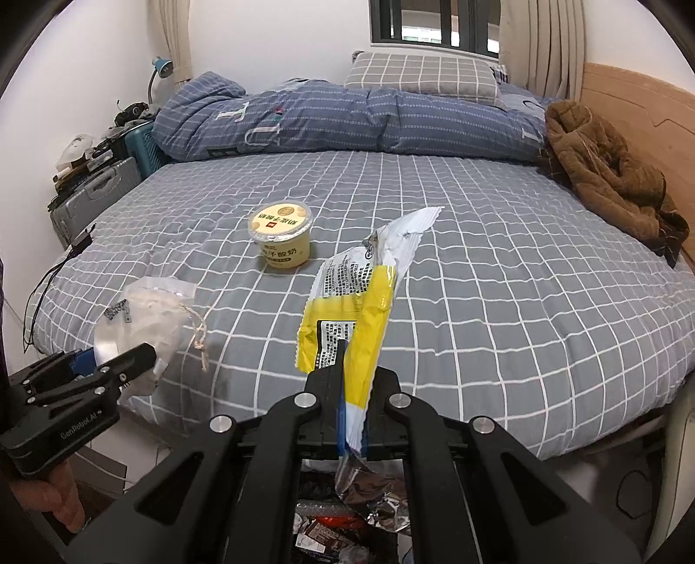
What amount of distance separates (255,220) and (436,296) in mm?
251

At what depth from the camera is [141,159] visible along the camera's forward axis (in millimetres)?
836

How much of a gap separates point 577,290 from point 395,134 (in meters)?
0.702

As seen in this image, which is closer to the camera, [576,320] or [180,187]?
[576,320]

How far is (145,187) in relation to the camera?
2.495ft

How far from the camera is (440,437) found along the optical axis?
2.38 inches

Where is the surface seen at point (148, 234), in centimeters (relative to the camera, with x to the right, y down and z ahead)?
(-45.5, -10.7, 45.6)

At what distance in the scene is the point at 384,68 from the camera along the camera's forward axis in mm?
828

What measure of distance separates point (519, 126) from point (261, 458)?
1.072m

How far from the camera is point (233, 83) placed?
3.092ft

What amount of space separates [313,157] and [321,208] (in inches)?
16.06

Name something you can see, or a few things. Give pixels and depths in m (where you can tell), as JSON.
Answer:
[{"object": "bag", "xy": [139, 313], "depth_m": 0.152}, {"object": "bin", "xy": [330, 534]}]

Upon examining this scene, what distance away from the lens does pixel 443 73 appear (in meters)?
0.759

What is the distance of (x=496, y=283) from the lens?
32.5cm

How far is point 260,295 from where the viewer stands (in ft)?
1.039

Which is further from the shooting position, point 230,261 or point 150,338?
point 230,261

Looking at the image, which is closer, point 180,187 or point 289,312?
point 289,312

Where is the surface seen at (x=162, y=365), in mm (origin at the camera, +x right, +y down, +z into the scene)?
(-141, 61, 153)
